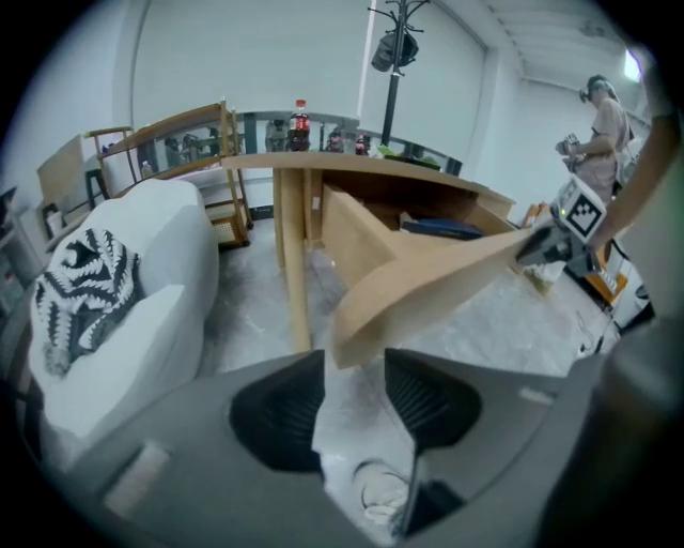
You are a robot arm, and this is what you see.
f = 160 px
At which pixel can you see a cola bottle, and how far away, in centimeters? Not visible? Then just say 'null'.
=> (300, 120), 34.1 centimeters
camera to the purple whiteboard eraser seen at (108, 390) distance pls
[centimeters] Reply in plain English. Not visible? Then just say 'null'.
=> null
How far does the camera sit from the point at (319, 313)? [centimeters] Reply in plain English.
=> Depth: 51.0 centimeters.
